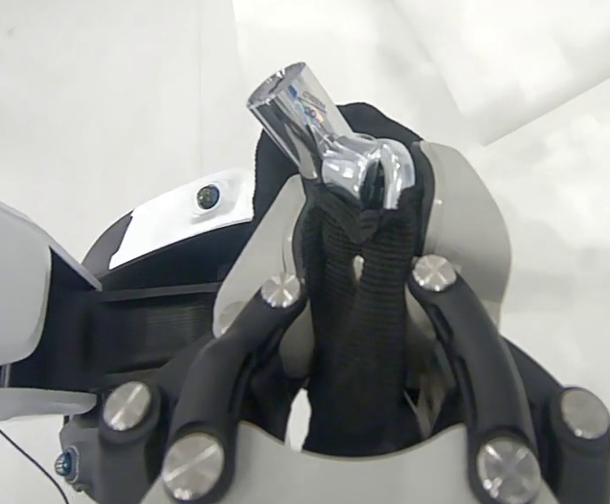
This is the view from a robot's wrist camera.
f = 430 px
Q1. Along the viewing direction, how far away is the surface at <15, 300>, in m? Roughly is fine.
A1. 0.46 m

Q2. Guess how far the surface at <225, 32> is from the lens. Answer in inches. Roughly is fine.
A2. 58 in

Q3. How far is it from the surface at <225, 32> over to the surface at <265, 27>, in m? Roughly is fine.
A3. 1.26 m

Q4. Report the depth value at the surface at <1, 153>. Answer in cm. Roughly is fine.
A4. 226 cm

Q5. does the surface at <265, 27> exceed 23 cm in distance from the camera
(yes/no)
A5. yes

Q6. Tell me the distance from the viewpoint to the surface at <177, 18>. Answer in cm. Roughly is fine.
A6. 166 cm

